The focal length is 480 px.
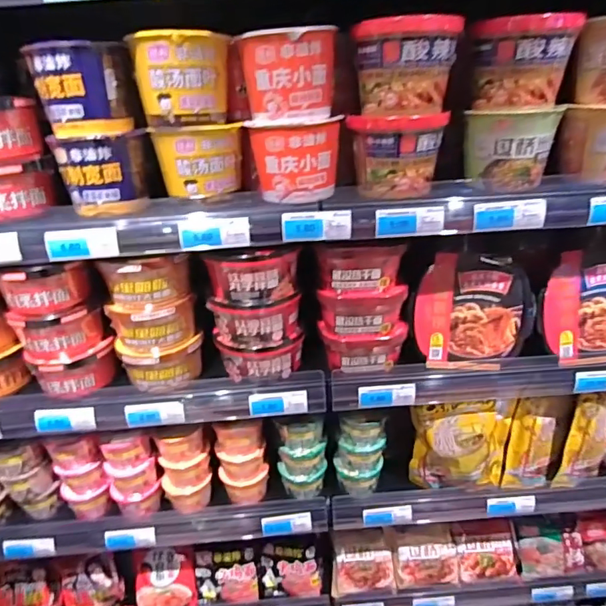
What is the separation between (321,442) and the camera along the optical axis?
92.9 centimetres

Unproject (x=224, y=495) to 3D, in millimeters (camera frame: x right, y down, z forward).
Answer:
(-164, 402, 987)

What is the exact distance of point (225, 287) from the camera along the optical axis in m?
0.75

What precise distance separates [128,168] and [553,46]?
0.58 meters

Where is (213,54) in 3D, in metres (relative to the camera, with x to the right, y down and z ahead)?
(-0.113, -0.313, 0.622)

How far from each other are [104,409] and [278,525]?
16.56 inches

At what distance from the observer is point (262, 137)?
66.4 centimetres

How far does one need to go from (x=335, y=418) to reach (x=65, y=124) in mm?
671

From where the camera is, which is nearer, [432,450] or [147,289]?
[147,289]

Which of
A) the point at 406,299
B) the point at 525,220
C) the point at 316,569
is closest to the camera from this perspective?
the point at 525,220

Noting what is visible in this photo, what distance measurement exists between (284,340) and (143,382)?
0.821 ft

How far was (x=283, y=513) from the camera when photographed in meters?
0.98

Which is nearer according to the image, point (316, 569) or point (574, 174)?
point (574, 174)

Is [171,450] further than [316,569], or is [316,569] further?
[316,569]

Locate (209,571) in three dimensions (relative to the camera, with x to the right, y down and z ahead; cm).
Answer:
(-21.7, 62.1, 108.3)

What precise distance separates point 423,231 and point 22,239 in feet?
1.86

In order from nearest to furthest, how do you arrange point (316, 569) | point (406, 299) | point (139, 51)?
point (139, 51) < point (406, 299) < point (316, 569)

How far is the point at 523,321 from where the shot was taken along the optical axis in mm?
833

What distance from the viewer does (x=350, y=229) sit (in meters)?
0.70

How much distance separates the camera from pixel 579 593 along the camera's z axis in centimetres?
117.3

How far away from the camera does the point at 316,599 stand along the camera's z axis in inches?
42.99

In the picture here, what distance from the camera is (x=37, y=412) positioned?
804 millimetres

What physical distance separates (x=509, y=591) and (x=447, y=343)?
74.4 centimetres
